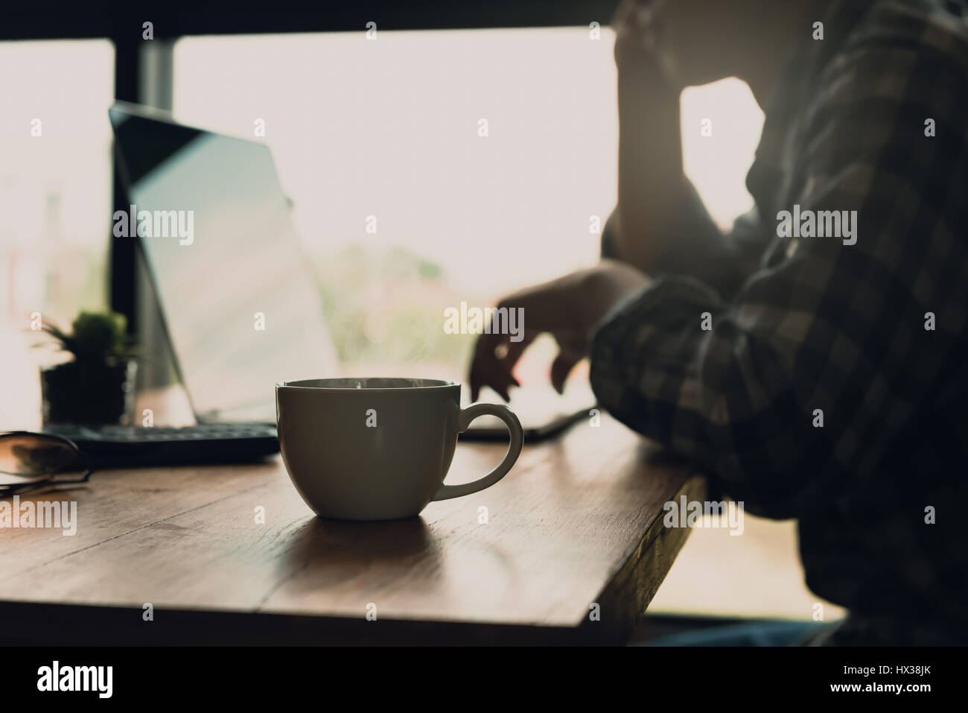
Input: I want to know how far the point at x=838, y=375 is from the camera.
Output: 29.4 inches
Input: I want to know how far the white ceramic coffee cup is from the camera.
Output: 24.3 inches
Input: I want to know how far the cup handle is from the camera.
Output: 25.8 inches
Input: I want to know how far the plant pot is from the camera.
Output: 35.5 inches
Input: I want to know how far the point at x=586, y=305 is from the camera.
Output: 37.9 inches
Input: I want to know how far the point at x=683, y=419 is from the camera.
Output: 30.9 inches
